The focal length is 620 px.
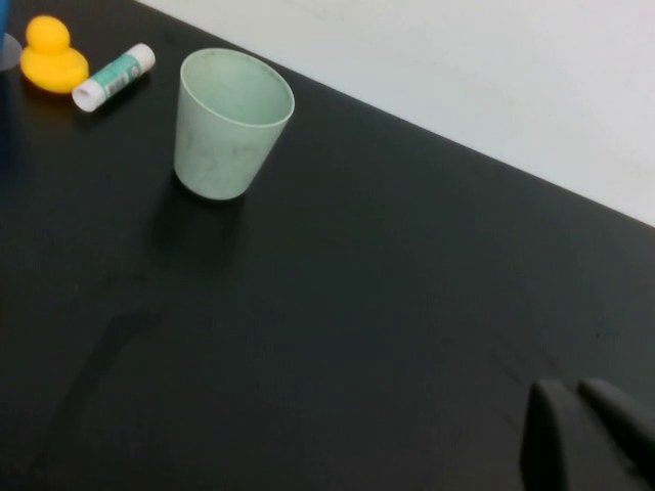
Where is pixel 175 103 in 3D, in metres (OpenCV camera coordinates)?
(-0.120, -0.125, 0.517)

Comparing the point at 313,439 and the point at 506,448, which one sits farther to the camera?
the point at 506,448

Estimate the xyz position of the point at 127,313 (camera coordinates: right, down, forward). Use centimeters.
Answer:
(-11.7, 3.7, 37.9)

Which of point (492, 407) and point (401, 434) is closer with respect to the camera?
point (401, 434)

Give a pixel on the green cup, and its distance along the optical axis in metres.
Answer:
[228,125], 0.396 metres

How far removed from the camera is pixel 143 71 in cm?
52.0

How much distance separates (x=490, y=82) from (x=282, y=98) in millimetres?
247

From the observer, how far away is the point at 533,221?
600 mm

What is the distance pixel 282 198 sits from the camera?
1.616ft

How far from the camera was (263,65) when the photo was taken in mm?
448

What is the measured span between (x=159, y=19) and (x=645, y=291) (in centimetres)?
52.7

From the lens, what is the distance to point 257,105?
0.457 meters

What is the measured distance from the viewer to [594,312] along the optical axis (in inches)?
21.49

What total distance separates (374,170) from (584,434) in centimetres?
47.9

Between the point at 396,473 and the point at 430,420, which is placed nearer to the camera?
the point at 396,473

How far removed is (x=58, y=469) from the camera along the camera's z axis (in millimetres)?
311

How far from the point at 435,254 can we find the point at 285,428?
21.5 cm

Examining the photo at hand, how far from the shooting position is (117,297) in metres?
0.383
